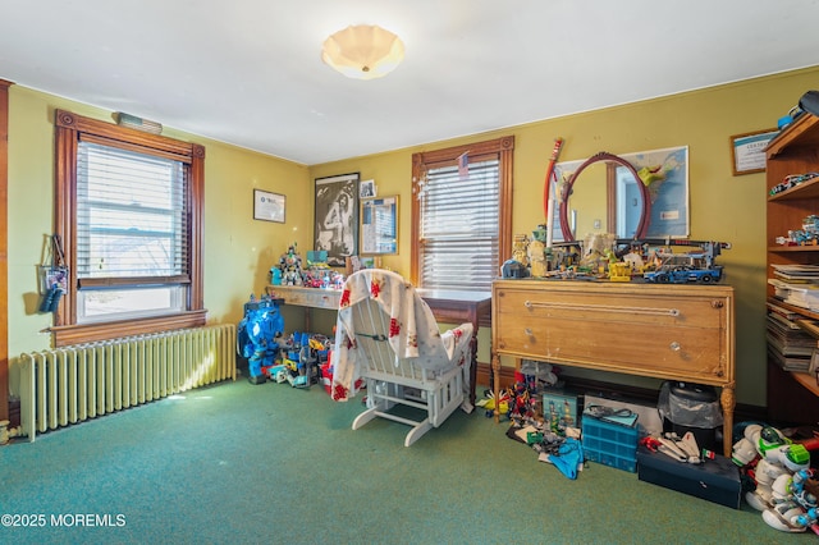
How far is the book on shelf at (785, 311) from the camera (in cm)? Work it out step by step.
Endpoints: (766, 302), (803, 318)
True size ≈ 22.9 cm
Size in pixels = √((803 - 766)² + (318 - 302)²) = 40 px
Focal length ≈ 360 px
Depth = focal length · true size / size in pixels = 360 · 22.9 / 40 = 206.1 cm
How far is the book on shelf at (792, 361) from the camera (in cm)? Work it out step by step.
Endpoints: (768, 356), (809, 365)
True size ≈ 22.6 cm
Size in pixels = √((809 - 768)² + (365 - 356)²) = 42 px
Depth = focal length · true size / size in pixels = 360 · 22.6 / 42 = 193.7 cm
